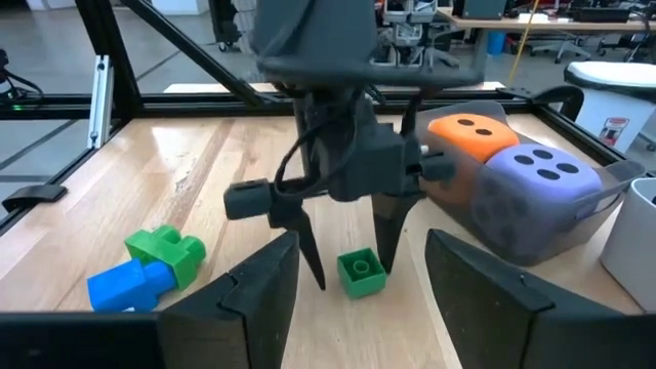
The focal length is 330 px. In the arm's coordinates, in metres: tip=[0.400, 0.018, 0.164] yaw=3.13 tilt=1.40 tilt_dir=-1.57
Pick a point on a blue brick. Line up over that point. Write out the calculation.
Blue brick: at (126, 287)
Going straight down, the gripper lands: below the image
Error right in the image ≈ -0.165 m
Error up in the image ≈ 0.089 m
Image right, in the arm's axes = (cos(yaw), sin(yaw)) = (cos(3.13), sin(3.13)) = (-1.000, 0.012)
Image up, in the arm's axes = (-sin(yaw), cos(yaw)) = (-0.012, -1.000)
Move = error right × image right + error up × image up = -0.165 × (-1.000, 0.012) + 0.089 × (-0.012, -1.000) = (0.164, -0.091) m
New position = tip + move = (0.400, 0.018) + (0.164, -0.091) = (0.564, -0.073) m
Length of the move = √(0.164² + (-0.091)²) = 0.188 m
Lined up already (within 0.02 m)? 0.188 ≥ 0.02, so no
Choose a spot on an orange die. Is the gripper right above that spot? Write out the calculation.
Orange die: at (479, 134)
Going straight down, the gripper lands: below the image
Error right in the image ≈ 0.142 m
Error up in the image ≈ 0.239 m
Image right, in the arm's axes = (cos(yaw), sin(yaw)) = (cos(3.13), sin(3.13)) = (-1.000, 0.012)
Image up, in the arm's axes = (-sin(yaw), cos(yaw)) = (-0.012, -1.000)
Move = error right × image right + error up × image up = 0.142 × (-1.000, 0.012) + 0.239 × (-0.012, -1.000) = (-0.145, -0.237) m
New position = tip + move = (0.400, 0.018) + (-0.145, -0.237) = (0.255, -0.219) m
Length of the move = √((-0.145)² + (-0.237)²) = 0.278 m
Lined up (within 0.02 m)? 0.278 ≥ 0.02, so no
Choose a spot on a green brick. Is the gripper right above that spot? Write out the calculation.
Green brick: at (162, 246)
Going straight down, the gripper lands: below the image
Error right in the image ≈ -0.157 m
Error up in the image ≈ 0.132 m
Image right, in the arm's axes = (cos(yaw), sin(yaw)) = (cos(3.13), sin(3.13)) = (-1.000, 0.012)
Image up, in the arm's axes = (-sin(yaw), cos(yaw)) = (-0.012, -1.000)
Move = error right × image right + error up × image up = -0.157 × (-1.000, 0.012) + 0.132 × (-0.012, -1.000) = (0.155, -0.134) m
New position = tip + move = (0.400, 0.018) + (0.155, -0.134) = (0.555, -0.116) m
Length of the move = √(0.155² + (-0.134)²) = 0.205 m
Lined up (within 0.02 m)? 0.205 ≥ 0.02, so no
